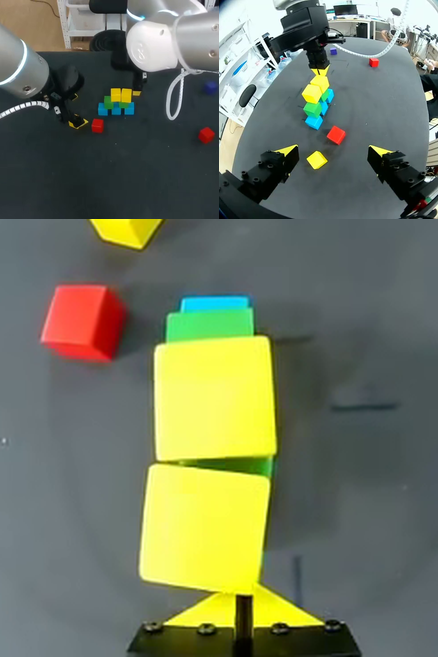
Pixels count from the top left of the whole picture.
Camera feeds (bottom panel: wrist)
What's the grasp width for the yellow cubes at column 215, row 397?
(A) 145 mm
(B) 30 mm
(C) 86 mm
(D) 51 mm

B

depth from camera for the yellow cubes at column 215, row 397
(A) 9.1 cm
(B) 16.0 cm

A

